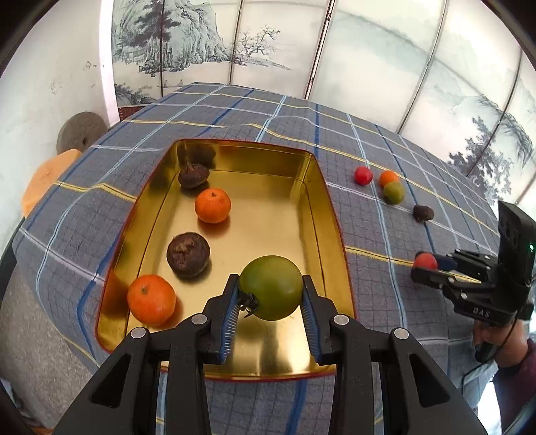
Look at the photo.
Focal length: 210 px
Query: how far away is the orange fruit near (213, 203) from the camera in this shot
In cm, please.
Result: 19.3 centimetres
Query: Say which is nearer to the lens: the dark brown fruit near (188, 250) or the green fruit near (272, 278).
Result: the green fruit
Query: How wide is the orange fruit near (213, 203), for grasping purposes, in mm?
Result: 37 millimetres
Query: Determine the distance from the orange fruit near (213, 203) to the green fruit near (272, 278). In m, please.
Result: 0.118 metres
